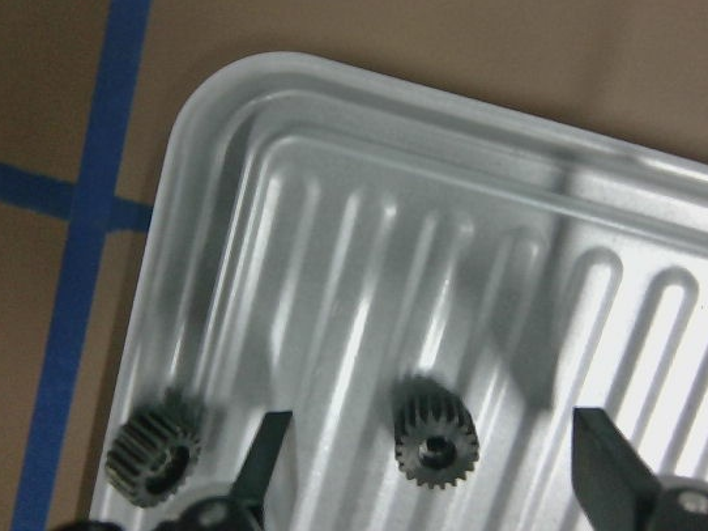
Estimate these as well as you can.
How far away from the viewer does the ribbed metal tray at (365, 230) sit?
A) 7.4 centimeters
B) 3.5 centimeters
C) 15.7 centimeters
C
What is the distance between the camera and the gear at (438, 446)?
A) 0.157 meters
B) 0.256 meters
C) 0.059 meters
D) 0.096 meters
A
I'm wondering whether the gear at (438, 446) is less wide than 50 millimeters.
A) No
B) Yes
B
